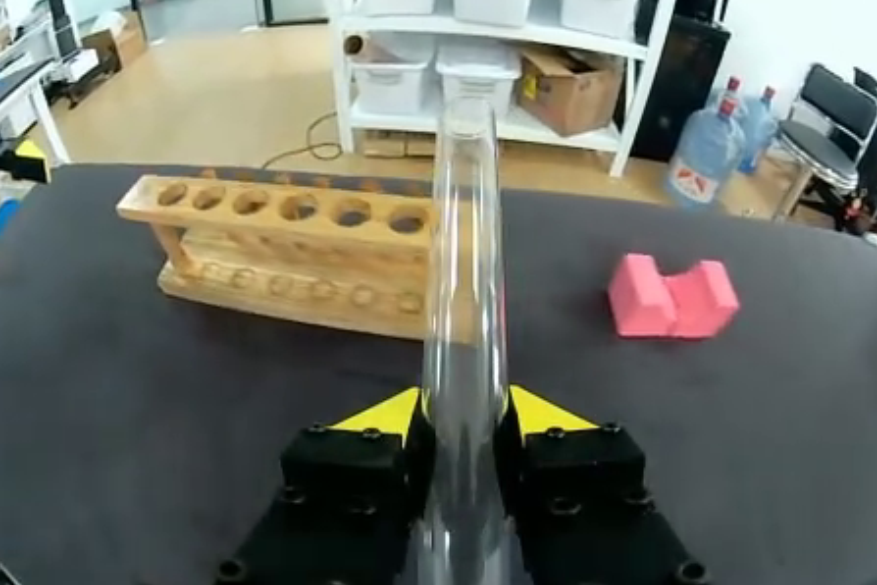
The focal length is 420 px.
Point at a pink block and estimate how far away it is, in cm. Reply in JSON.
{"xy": [640, 295], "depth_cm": 24.4}
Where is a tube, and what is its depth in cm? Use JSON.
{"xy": [465, 544], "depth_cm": 8.1}
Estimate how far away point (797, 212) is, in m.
1.67
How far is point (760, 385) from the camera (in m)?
0.24
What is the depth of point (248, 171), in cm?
34.7
